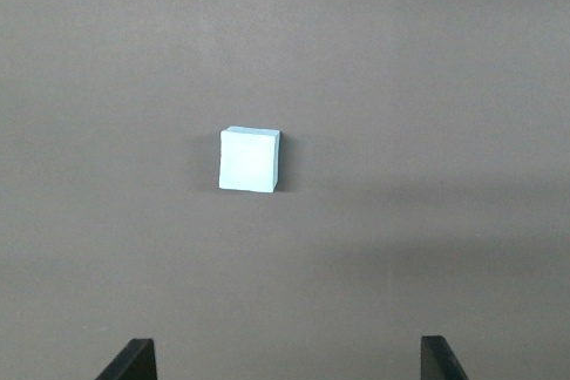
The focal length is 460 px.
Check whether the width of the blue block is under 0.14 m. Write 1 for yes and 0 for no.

1

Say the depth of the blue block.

0.486 m

